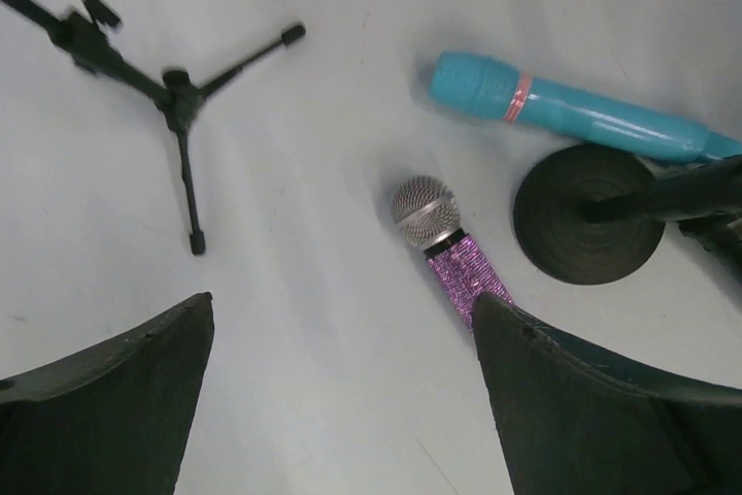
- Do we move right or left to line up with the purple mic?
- right
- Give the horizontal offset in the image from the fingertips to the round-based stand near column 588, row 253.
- right by 18.6 cm
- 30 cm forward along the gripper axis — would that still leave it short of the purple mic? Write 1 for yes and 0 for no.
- 0
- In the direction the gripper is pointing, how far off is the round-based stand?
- 13.2 cm
